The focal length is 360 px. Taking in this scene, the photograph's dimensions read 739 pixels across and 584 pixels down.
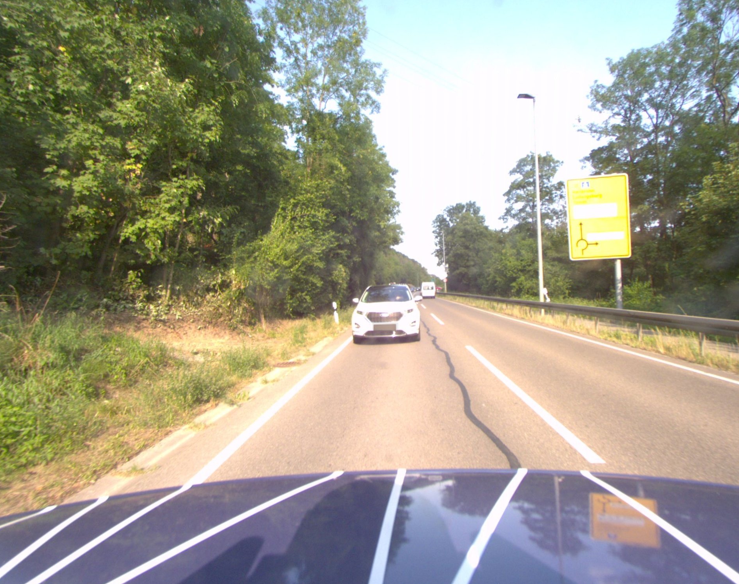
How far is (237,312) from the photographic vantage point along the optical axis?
481 inches

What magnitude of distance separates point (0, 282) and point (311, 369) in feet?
20.1

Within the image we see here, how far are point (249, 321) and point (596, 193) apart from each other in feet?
45.9

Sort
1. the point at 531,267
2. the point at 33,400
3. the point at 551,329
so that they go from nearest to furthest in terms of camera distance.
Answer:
the point at 33,400
the point at 551,329
the point at 531,267

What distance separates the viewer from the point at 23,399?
461cm

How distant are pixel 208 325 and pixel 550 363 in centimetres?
872

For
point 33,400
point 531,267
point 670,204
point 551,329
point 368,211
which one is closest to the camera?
point 33,400

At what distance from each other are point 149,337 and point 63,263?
2602mm

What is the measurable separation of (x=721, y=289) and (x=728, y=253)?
111 centimetres

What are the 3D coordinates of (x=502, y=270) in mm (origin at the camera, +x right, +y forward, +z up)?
(13157, 33841, 2099)

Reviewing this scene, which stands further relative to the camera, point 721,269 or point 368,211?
point 368,211

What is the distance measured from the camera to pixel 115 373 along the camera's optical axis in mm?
6004

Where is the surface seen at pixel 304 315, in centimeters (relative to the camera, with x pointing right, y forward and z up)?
(-269, 1570, -100)

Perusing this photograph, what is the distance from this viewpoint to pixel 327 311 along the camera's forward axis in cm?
1966

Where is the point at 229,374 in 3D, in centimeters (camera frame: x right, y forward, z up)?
(-234, 633, -141)

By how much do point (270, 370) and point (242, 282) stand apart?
364 cm

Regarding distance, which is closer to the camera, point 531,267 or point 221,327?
point 221,327

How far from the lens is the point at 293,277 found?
44.3 feet

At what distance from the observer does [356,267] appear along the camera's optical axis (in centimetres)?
2505

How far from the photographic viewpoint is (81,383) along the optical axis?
532cm

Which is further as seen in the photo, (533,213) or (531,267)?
(533,213)

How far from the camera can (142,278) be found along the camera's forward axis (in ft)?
46.2

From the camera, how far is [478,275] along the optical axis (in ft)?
168
